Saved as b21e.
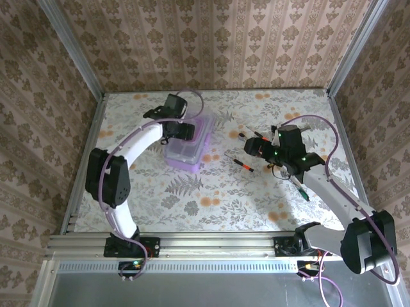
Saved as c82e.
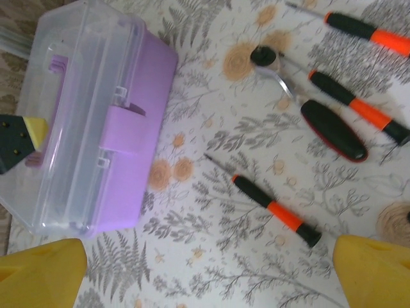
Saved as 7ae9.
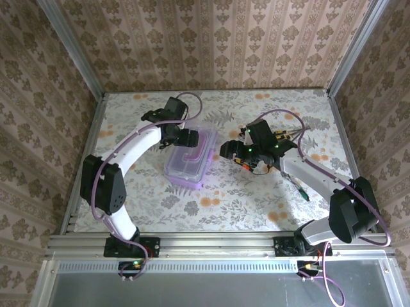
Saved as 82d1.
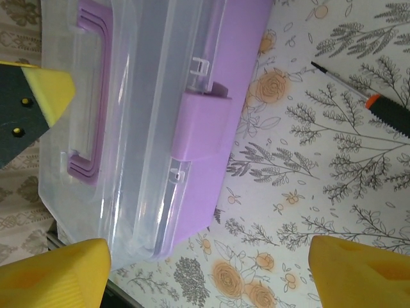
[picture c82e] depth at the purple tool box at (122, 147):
283 mm
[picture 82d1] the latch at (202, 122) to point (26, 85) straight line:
105 mm
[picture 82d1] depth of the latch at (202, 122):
175 mm
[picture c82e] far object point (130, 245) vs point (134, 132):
point (130, 245)
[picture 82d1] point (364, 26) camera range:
169 mm
